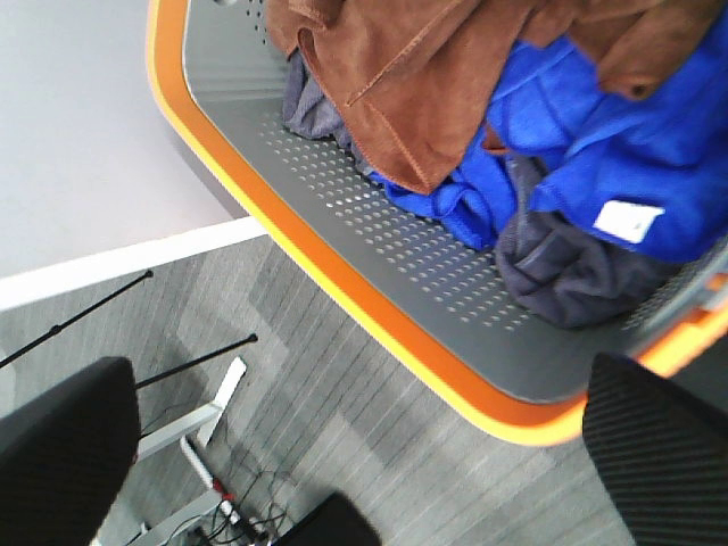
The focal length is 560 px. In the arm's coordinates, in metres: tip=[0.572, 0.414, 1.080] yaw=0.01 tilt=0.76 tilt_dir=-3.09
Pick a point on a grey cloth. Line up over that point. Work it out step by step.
Grey cloth: pixel (569, 274)
Going straight down, the gripper lands at: (682, 189)
Error right in the image ≈ -0.052 m
Error up in the image ≈ -0.067 m
Image right, in the arm's axes = (cos(yaw), sin(yaw)) = (cos(0.01), sin(0.01)) = (1.000, 0.010)
Image up, in the arm's axes = (-sin(yaw), cos(yaw)) = (-0.010, 1.000)
Move = error right × image right + error up × image up = -0.052 × (1.000, 0.010) + (-0.067) × (-0.010, 1.000) = (-0.051, -0.068) m
Target = tip + move = (0.572, 0.414) + (-0.051, -0.068) = (0.521, 0.346) m
Distance to move = √((-0.051)² + (-0.068)²) = 0.085 m
Already lined up (within 0.02 m)? 0.085 ≥ 0.02, so no
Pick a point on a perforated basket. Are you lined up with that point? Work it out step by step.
Perforated basket: pixel (375, 243)
Going straight down, the gripper lands at: (682, 189)
Error right in the image ≈ -0.159 m
Error up in the image ≈ -0.062 m
Image right, in the arm's axes = (cos(yaw), sin(yaw)) = (cos(0.01), sin(0.01)) = (1.000, 0.010)
Image up, in the arm's axes = (-sin(yaw), cos(yaw)) = (-0.010, 1.000)
Move = error right × image right + error up × image up = -0.159 × (1.000, 0.010) + (-0.062) × (-0.010, 1.000) = (-0.158, -0.064) m
Target = tip + move = (0.572, 0.414) + (-0.158, -0.064) = (0.414, 0.350) m
Distance to move = √((-0.158)² + (-0.064)²) = 0.170 m
Lined up (within 0.02 m)? 0.170 ≥ 0.02, so no
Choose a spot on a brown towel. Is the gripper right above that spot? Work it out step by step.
Brown towel: pixel (421, 80)
Going straight down, the gripper lands at: (682, 189)
Error right in the image ≈ -0.160 m
Error up in the image ≈ 0.040 m
Image right, in the arm's axes = (cos(yaw), sin(yaw)) = (cos(0.01), sin(0.01)) = (1.000, 0.010)
Image up, in the arm's axes = (-sin(yaw), cos(yaw)) = (-0.010, 1.000)
Move = error right × image right + error up × image up = -0.160 × (1.000, 0.010) + 0.040 × (-0.010, 1.000) = (-0.160, 0.038) m
Target = tip + move = (0.572, 0.414) + (-0.160, 0.038) = (0.412, 0.452) m
Distance to move = √((-0.160)² + 0.038²) = 0.164 m
Lined up (within 0.02 m)? 0.164 ≥ 0.02, so no
